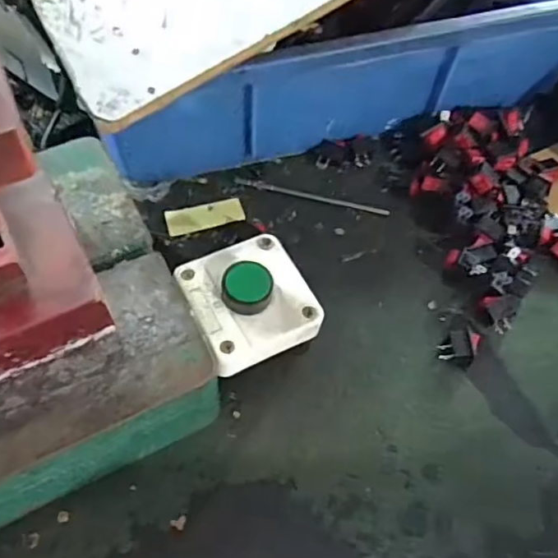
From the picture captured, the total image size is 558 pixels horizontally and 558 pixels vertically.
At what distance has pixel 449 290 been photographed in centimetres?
38.5

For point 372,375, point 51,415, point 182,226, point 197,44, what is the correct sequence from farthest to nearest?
1. point 182,226
2. point 372,375
3. point 197,44
4. point 51,415

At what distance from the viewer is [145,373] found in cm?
27.4

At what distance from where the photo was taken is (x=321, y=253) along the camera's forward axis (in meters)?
0.400

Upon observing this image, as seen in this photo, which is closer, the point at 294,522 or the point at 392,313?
the point at 294,522

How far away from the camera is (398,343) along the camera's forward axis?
14.39 inches

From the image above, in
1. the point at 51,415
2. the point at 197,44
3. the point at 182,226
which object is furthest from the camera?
the point at 182,226

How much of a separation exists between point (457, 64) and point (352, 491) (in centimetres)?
29.7

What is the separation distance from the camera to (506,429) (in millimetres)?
340

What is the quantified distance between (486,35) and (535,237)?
0.139 m

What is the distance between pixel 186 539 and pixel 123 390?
96 mm

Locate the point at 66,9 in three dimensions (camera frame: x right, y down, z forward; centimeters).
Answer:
(-11.0, -13.9, 28.7)

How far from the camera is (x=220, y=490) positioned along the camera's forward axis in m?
0.307

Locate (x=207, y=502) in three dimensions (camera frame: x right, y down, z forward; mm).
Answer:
(-41, 127, 304)

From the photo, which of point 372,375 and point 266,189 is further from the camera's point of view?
point 266,189

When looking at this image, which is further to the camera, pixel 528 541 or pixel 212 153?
pixel 212 153

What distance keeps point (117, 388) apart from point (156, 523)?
0.087m

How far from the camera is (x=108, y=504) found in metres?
0.300

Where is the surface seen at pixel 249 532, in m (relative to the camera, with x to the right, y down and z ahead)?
(-0.017, 0.141, 0.298)

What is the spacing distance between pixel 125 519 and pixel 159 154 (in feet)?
0.819

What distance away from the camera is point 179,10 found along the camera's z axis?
11.36 inches

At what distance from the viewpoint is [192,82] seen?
0.283 meters

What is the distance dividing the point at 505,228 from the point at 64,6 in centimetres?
30.9
